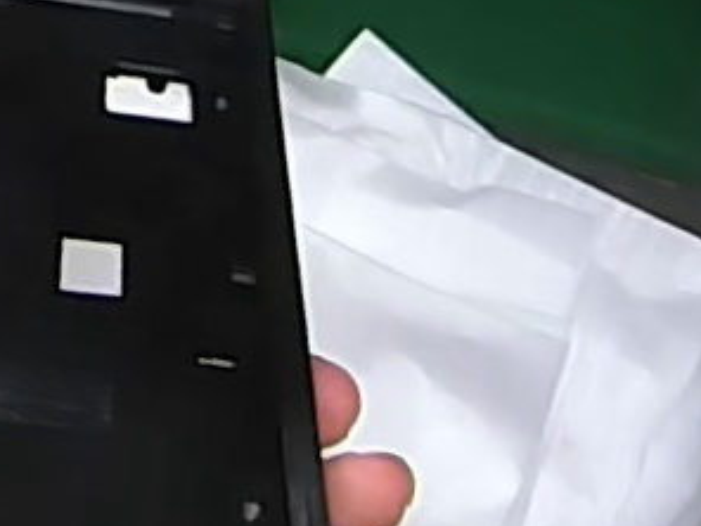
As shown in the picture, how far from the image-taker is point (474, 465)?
0.381 metres

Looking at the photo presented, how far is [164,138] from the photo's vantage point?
21.6cm

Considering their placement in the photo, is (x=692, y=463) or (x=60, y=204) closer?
(x=60, y=204)

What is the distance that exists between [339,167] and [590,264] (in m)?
0.078

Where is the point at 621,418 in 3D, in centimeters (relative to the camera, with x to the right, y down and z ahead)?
(7.6, 4.4, 40.4)

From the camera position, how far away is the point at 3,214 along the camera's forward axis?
194 mm

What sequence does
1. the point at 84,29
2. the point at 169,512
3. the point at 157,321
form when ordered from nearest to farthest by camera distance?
the point at 169,512 < the point at 157,321 < the point at 84,29

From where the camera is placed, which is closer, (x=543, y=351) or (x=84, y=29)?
(x=84, y=29)

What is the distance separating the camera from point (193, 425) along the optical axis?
17.7 centimetres

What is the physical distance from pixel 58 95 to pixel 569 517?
0.237 m

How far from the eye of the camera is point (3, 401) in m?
0.173

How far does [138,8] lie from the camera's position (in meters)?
0.239

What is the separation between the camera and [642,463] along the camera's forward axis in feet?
1.329

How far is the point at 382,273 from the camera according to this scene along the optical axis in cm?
39.0

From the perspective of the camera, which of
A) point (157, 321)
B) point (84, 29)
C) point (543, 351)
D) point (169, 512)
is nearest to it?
point (169, 512)

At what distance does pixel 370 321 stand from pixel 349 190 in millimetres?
43

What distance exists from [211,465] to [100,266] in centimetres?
3.7

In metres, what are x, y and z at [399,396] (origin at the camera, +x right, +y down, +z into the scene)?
(0.013, 0.037, 0.386)

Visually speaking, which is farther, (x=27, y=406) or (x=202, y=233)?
(x=202, y=233)

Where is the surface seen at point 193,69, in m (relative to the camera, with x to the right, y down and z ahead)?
(-0.026, -0.032, 0.230)

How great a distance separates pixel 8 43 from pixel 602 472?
0.789 feet

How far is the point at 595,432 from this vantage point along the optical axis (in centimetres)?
40.5

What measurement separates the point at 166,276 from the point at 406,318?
195 millimetres
